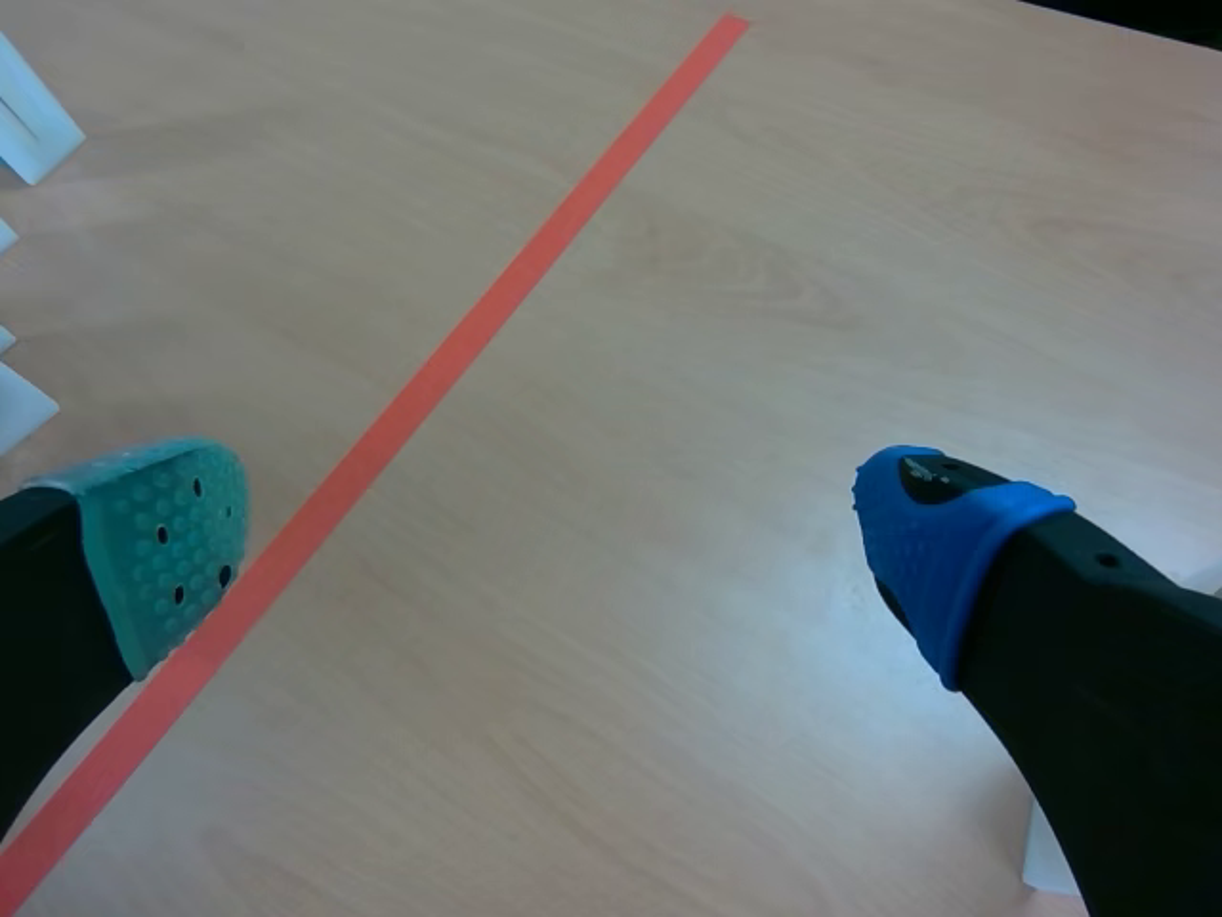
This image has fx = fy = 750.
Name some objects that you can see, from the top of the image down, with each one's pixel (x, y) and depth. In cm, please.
- white plastic object: [23, 407]; 35.2 cm
- red tape strip: [201, 637]; 31.0 cm
- white plastic object: [1045, 864]; 25.7 cm

